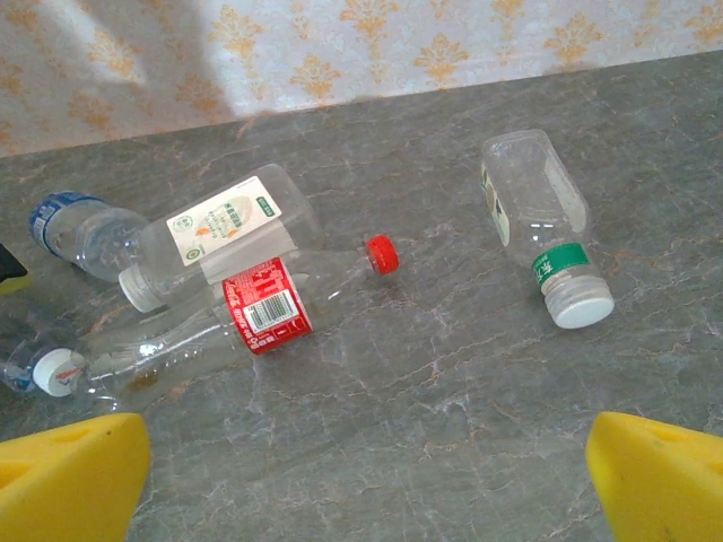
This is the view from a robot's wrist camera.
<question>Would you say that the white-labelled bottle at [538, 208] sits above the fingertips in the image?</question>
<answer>yes</answer>
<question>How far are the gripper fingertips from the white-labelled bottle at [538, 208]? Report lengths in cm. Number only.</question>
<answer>27.2</answer>
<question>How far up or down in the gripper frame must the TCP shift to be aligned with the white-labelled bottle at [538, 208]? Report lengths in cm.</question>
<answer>3.0 down</answer>
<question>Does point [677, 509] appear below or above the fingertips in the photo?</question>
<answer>below</answer>
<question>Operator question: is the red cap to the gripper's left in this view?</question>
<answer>no</answer>
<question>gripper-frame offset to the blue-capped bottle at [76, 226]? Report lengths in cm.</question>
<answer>24.2 to the left, 5.6 down and 27.4 forward</answer>
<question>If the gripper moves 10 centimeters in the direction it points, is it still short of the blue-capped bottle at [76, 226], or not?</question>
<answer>yes</answer>
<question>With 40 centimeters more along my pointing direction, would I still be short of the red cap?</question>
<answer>no</answer>
